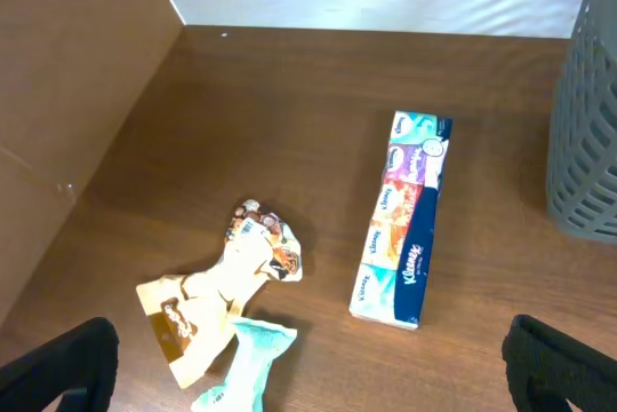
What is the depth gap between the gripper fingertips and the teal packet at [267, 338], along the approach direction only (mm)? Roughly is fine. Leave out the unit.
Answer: 248
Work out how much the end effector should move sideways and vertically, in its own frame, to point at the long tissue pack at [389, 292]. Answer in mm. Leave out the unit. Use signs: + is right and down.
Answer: 67, 183
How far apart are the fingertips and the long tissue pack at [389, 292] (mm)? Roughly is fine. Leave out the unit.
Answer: 312
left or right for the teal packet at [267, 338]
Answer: left
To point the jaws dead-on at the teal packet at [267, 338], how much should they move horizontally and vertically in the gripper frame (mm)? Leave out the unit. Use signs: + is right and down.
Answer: -67, 253
